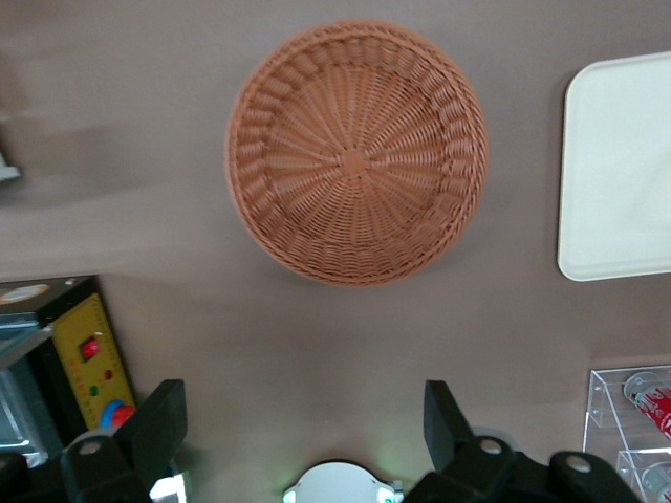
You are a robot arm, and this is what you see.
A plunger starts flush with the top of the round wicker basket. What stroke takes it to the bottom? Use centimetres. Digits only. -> 5
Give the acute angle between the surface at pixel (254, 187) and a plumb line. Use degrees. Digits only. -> 29
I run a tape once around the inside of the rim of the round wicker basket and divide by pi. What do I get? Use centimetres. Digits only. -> 27
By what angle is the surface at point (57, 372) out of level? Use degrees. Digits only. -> 90
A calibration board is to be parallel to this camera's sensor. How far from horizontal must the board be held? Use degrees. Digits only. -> 19
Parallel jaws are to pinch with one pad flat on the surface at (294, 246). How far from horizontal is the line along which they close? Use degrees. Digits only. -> 28
